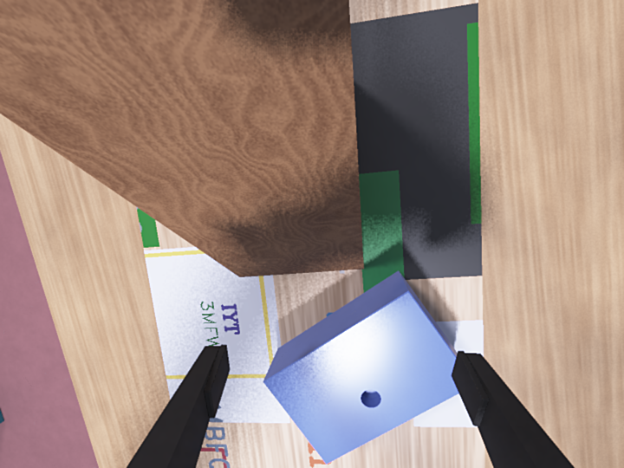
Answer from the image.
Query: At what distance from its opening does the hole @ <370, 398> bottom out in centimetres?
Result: 0.8
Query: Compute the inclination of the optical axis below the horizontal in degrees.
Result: 78
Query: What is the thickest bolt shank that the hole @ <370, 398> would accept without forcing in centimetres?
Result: 1.1
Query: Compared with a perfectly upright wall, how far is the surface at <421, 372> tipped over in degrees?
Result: 90
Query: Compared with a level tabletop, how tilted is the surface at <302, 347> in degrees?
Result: 90
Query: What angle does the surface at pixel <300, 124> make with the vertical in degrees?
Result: 31
